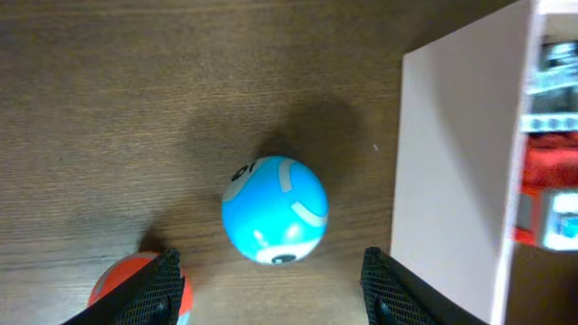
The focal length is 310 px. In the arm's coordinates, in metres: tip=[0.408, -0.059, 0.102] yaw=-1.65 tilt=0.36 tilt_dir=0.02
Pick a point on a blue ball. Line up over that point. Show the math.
Blue ball: pixel (275, 207)
Going straight down, the gripper lands at: (277, 212)
Gap right in the picture ≈ -0.001 m
Gap up in the picture ≈ 0.002 m
Picture right, in the arm's axes = (cos(yaw), sin(yaw)) = (cos(-1.65), sin(-1.65)) = (-0.079, -0.997)
Picture up, in the arm's axes = (-sin(yaw), cos(yaw)) = (0.997, -0.079)
Move = gap right × picture right + gap up × picture up = -0.001 × (-0.079, -0.997) + 0.002 × (0.997, -0.079) = (0.002, 0.001) m
Goal = tip + move = (0.408, -0.059) + (0.002, 0.001) = (0.410, -0.058) m
Length of the move = √(0.002² + 0.001²) = 0.002 m
Lined up to begin with (within 0.02 m)? 0.002 < 0.02, so yes
